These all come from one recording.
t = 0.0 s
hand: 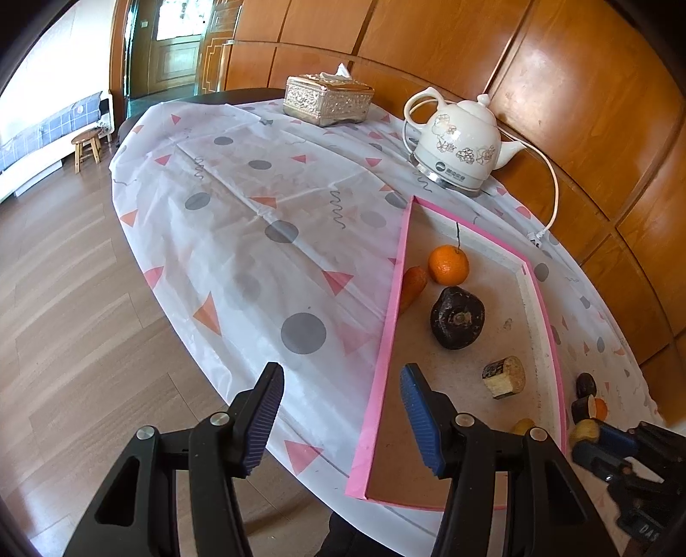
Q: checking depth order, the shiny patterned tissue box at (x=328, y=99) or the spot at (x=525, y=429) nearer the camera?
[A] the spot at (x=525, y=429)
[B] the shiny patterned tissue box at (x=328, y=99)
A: A
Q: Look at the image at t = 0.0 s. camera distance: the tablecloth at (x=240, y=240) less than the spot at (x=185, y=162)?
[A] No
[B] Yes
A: B
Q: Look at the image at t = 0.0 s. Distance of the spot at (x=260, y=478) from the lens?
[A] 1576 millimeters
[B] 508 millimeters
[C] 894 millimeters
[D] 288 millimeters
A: B
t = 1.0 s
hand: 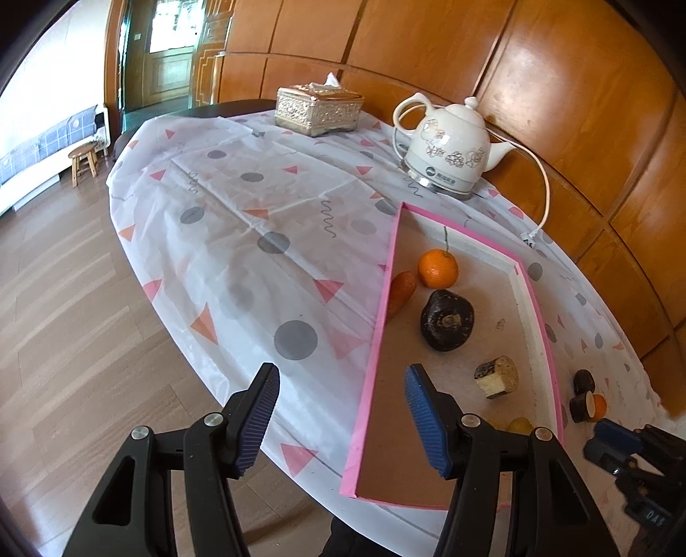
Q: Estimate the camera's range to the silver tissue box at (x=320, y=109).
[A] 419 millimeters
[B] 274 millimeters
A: A
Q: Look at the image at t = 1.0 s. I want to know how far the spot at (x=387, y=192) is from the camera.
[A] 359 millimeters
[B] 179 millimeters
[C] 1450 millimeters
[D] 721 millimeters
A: A
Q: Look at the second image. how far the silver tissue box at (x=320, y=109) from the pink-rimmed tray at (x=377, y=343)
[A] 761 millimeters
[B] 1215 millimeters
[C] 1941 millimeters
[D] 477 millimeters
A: D
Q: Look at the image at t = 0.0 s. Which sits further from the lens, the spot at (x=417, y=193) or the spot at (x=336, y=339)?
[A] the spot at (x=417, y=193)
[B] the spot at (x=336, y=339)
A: A
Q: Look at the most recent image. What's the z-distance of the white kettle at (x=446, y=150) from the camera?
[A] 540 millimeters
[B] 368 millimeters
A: B
